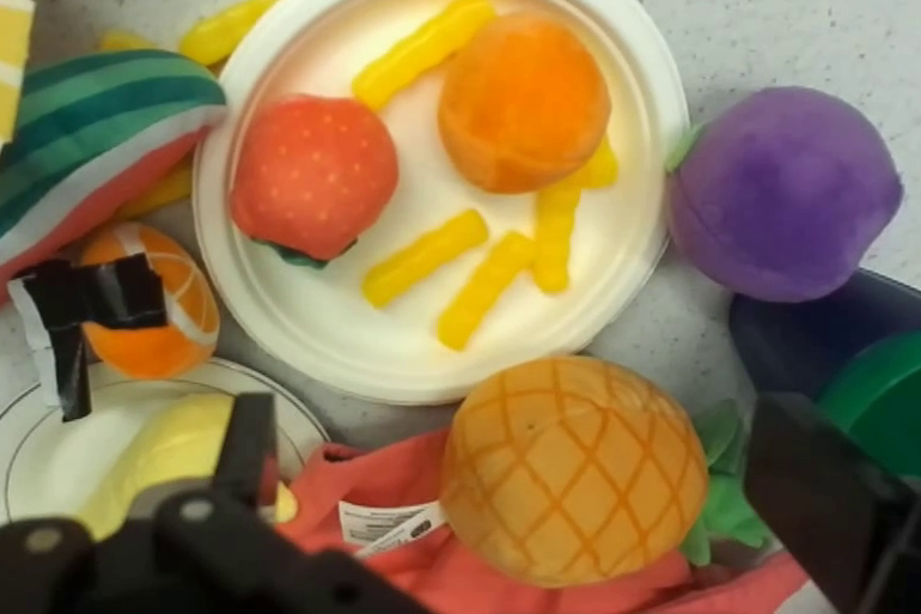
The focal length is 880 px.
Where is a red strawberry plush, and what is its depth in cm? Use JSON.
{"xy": [315, 176], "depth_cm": 27.2}
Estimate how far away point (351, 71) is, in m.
0.296
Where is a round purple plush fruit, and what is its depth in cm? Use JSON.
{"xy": [784, 193], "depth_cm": 26.8}
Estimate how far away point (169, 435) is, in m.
0.317
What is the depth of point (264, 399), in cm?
14.7
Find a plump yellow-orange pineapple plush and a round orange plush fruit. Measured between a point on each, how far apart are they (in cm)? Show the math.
Plump yellow-orange pineapple plush: at (579, 468), depth ~ 29.7 cm
Round orange plush fruit: at (524, 102), depth ~ 25.9 cm
Gap across the image ~ 11.8 cm
Depth gap = 29.7 - 25.9 = 3.8 cm
Total distance = sqrt(gap across the image**2 + depth gap**2) = sqrt(11.8**2 + 3.8**2) = 12.4 cm
